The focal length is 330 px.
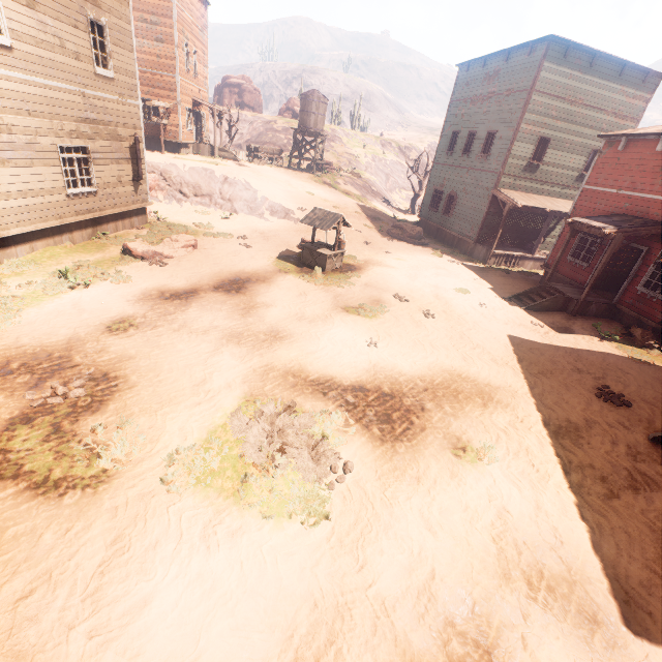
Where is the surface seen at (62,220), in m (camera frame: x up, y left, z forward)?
(3.81, 9.28, 11.45)

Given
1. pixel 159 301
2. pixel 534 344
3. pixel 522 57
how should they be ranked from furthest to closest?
1. pixel 522 57
2. pixel 534 344
3. pixel 159 301

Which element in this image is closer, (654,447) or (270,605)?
(270,605)

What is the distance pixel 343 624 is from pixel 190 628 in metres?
1.65

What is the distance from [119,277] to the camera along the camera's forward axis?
33.9ft

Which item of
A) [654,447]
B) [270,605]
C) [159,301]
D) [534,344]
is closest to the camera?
[270,605]

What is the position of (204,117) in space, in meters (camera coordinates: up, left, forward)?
(19.36, 11.48, 30.00)

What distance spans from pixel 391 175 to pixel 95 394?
45.9 m

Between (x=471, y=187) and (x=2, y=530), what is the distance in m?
24.8

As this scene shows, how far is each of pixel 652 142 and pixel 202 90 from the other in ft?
103

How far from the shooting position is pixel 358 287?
43.0ft

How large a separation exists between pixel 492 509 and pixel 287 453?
3.39m

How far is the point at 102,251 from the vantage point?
1219cm

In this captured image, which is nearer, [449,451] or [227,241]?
[449,451]

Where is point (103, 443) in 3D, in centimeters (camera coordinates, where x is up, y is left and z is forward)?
(-179, 361, 527)

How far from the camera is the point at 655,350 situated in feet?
37.0

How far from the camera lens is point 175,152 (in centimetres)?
2570

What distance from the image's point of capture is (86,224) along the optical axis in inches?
502

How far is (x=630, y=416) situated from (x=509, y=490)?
5130mm

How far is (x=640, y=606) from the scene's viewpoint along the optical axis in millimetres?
4355

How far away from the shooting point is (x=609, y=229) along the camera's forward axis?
12.0m

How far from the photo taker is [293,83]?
70500 millimetres

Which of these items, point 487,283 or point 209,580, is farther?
point 487,283
